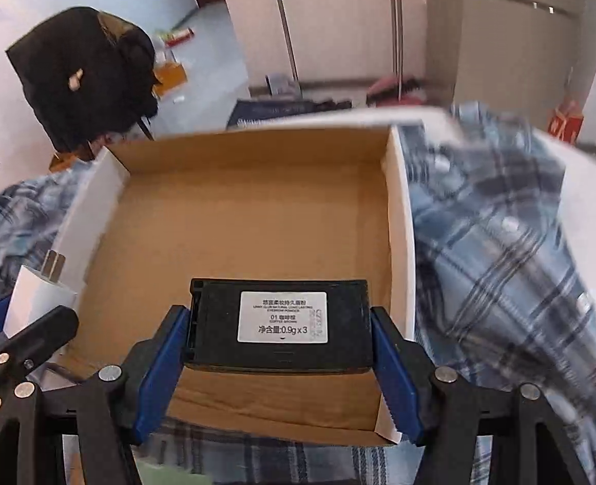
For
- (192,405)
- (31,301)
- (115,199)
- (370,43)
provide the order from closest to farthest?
1. (31,301)
2. (192,405)
3. (115,199)
4. (370,43)

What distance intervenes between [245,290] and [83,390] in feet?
0.220

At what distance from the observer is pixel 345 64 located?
140.4 cm

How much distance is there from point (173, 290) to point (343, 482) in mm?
162

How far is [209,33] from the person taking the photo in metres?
2.482

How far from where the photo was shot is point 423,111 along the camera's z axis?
28.0 centimetres

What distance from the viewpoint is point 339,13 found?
116.1 cm

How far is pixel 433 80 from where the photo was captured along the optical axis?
1248 millimetres

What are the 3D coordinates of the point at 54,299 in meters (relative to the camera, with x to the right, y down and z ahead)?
(-0.127, 0.032, 0.128)

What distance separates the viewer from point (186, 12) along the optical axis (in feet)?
9.677

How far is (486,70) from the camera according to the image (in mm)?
891

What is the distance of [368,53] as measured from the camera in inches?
52.39

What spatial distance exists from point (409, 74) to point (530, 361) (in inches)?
63.45

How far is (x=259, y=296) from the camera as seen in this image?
0.112m

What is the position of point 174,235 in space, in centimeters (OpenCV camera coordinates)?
(-9.3, -0.5, 22.6)

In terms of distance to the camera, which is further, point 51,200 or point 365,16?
point 365,16

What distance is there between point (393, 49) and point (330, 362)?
1.397m

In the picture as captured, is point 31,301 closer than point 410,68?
Yes

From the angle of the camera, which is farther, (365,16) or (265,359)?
(365,16)

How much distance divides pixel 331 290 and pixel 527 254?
0.143 meters

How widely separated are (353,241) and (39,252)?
29.1 centimetres

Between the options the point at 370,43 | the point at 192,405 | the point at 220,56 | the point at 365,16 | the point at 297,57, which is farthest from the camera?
the point at 220,56

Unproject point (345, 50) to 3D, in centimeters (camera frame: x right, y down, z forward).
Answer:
(25.1, -93.6, 133.2)
